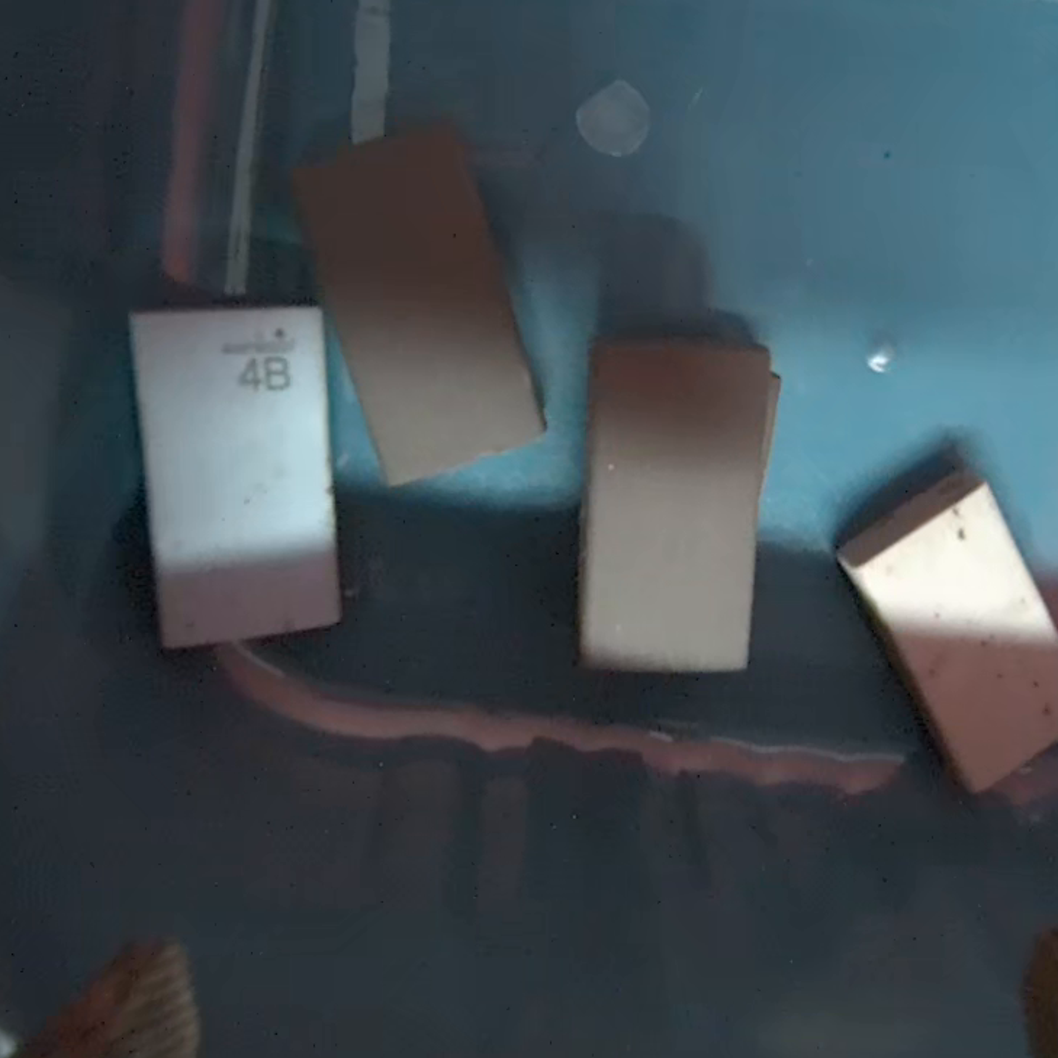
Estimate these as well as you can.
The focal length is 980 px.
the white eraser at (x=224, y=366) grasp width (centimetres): 2.4
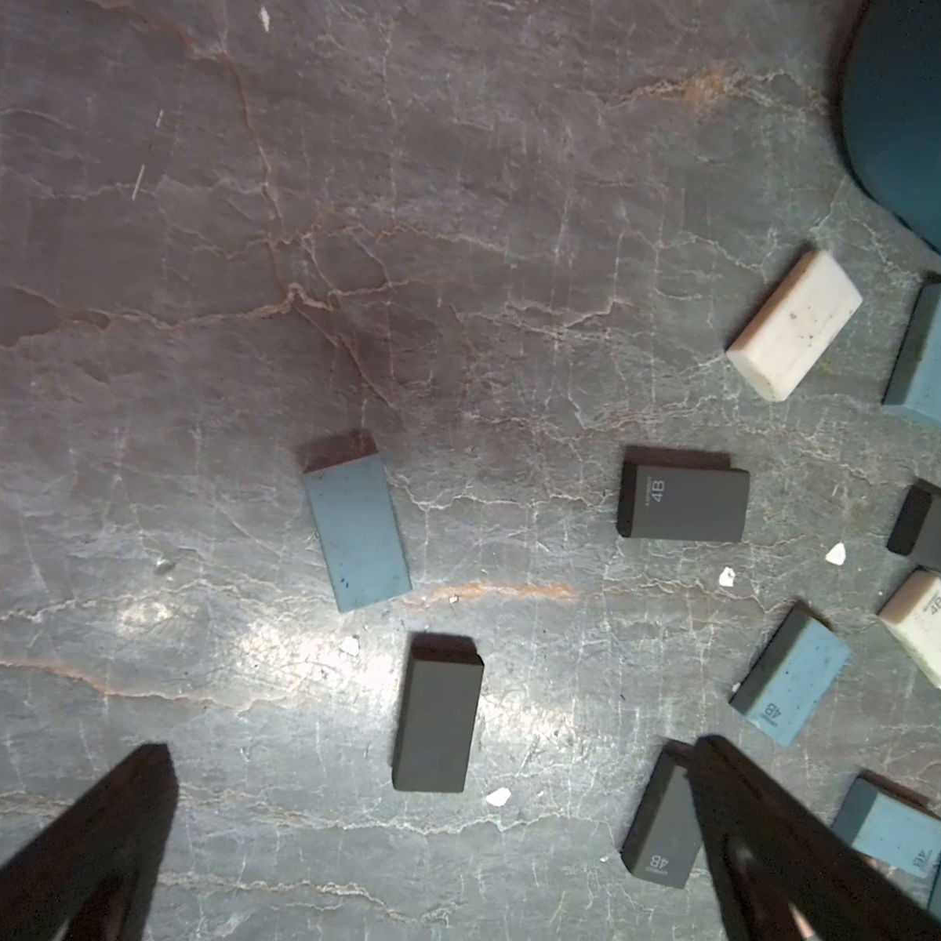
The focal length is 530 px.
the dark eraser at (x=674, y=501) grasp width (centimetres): 2.4
